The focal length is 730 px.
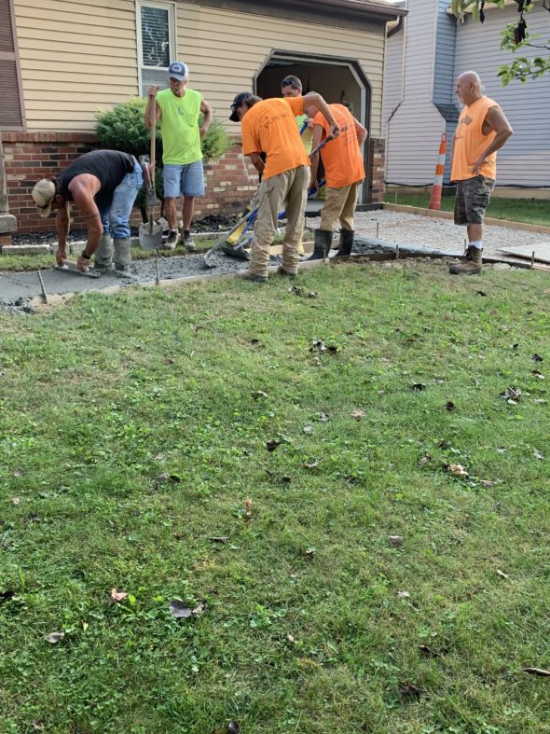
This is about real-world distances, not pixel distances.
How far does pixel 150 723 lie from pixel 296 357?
3199 millimetres

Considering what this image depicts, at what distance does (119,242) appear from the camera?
7174 millimetres

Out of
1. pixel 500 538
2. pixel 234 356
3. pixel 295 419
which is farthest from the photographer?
pixel 234 356

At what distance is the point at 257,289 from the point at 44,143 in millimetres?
4998

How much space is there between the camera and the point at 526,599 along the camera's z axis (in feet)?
8.95

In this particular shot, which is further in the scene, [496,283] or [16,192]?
[16,192]

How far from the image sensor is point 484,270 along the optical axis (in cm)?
839

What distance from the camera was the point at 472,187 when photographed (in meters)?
8.05

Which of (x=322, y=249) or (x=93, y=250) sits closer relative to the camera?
(x=93, y=250)

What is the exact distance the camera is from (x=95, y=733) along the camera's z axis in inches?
83.1

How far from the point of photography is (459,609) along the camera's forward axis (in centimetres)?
266

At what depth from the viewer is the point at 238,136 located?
1244 cm

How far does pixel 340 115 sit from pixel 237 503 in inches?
221

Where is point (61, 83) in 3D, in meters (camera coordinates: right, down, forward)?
(-2.96, -3.92, 10.14)

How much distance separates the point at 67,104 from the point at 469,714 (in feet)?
32.7

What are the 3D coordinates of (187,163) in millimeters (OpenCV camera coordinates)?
(-1001, -2328, 8400)

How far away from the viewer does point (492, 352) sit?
554cm

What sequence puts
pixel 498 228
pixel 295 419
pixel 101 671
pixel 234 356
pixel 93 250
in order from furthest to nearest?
pixel 498 228, pixel 93 250, pixel 234 356, pixel 295 419, pixel 101 671

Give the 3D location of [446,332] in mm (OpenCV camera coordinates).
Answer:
(1389, -277, 5920)

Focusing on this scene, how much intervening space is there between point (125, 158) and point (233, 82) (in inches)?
239

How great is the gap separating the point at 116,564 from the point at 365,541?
1.02 m

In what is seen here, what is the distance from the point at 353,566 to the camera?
113 inches

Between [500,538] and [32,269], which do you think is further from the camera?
[32,269]
